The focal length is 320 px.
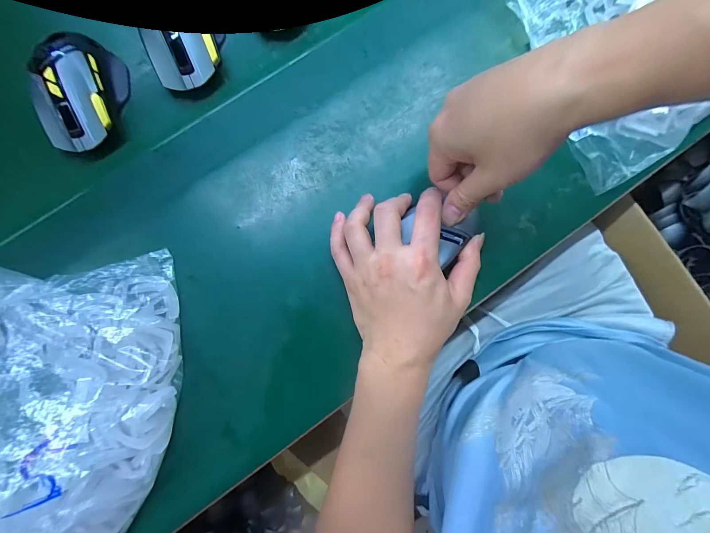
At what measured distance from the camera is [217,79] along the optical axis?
12.67 inches

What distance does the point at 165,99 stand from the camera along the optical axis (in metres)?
0.318

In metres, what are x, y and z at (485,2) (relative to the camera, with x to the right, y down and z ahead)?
(0.131, -0.265, 0.324)

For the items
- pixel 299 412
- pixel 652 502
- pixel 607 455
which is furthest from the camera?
pixel 299 412

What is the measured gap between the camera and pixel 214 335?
0.302 metres

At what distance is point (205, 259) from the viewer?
30.0cm

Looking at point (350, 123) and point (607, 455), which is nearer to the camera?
point (607, 455)

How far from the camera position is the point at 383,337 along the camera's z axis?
268 millimetres

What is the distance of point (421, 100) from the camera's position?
0.326 meters

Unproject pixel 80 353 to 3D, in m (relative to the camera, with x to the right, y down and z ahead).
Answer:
(-0.220, 0.070, 0.259)

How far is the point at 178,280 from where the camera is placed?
0.294 metres

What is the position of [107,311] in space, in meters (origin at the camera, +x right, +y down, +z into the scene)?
(-0.209, 0.038, 0.273)

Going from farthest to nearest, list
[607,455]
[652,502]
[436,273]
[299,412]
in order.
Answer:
1. [299,412]
2. [436,273]
3. [607,455]
4. [652,502]

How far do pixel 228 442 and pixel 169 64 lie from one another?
0.358 metres

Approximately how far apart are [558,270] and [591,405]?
0.230m

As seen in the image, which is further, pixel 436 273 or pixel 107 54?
pixel 107 54

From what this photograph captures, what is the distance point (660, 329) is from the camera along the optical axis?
366mm

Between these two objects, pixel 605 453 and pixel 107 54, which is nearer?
pixel 605 453

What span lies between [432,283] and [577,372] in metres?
0.148

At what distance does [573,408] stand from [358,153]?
0.273 meters

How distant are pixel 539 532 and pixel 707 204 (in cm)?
72.4

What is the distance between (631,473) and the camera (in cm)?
16.2

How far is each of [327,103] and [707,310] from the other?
57.1 centimetres
